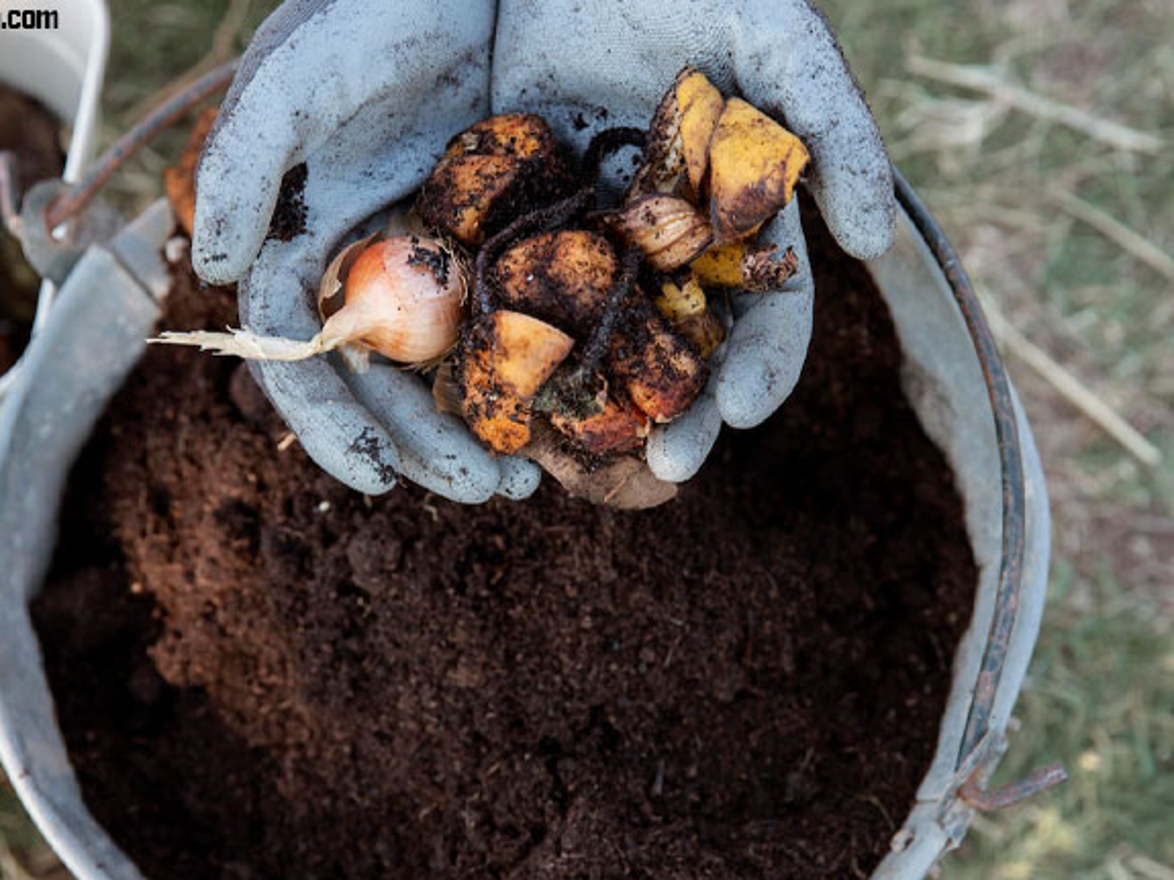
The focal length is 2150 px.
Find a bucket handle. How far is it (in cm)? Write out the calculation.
Location: (1009, 529)
Edge pixels: (893, 168), (1009, 805)
Span in pixels = sqrt((1009 - 893)^2 + (805 - 168)^2) = 647 px
Actual span: about 19.0 cm
Distance from the camera = focal length * actual span / span in pixels = 2150 * 19.0 / 647 = 63.1 cm
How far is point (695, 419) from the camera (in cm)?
63.9
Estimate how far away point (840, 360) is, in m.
0.740
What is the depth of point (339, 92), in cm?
64.2
